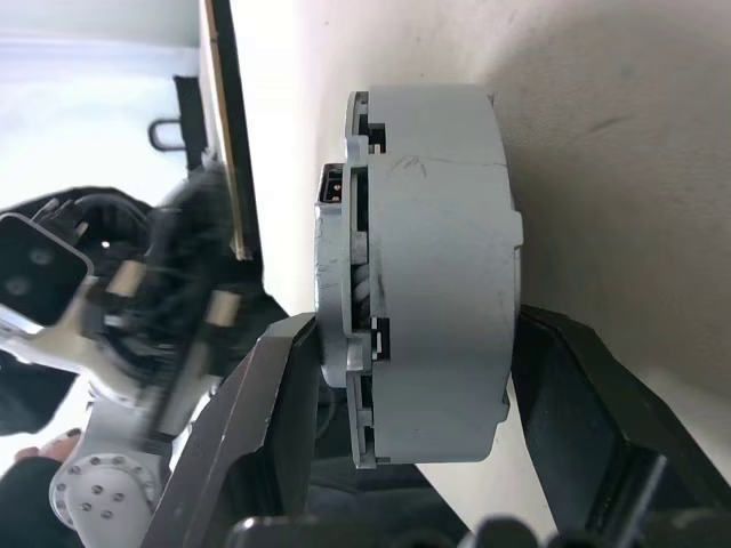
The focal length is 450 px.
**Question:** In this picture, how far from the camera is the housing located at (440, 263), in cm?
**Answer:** 7.8cm from the camera.

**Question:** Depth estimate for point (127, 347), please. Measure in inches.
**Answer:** I'd say 7.2in.

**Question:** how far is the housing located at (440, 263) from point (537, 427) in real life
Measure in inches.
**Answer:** Looks like 1.5in.

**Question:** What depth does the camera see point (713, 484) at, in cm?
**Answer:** Roughly 5.8cm from the viewpoint.

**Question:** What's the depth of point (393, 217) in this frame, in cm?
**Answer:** Somewhere near 8.0cm.

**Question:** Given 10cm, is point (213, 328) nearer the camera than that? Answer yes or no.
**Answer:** no

